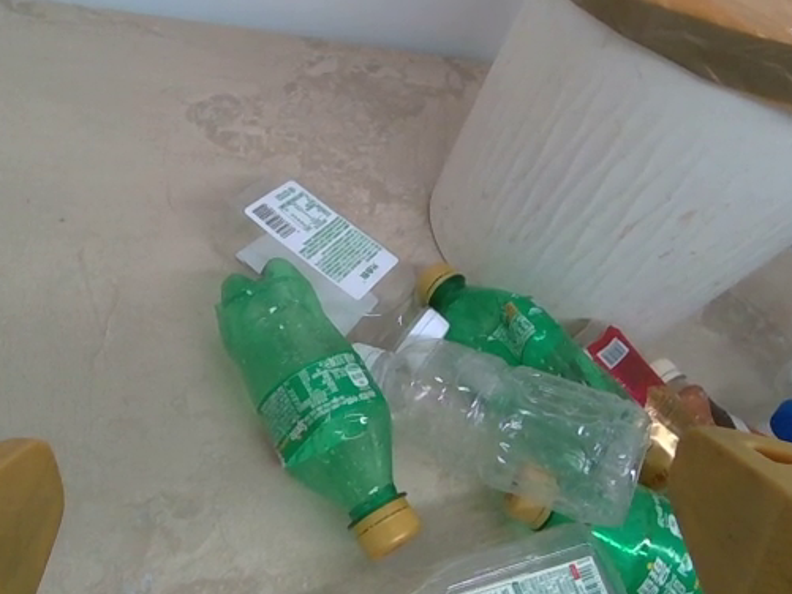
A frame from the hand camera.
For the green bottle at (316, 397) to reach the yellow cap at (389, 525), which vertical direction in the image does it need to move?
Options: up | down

down

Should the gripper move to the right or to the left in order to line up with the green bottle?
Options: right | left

left

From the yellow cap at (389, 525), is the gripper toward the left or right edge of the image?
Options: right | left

left

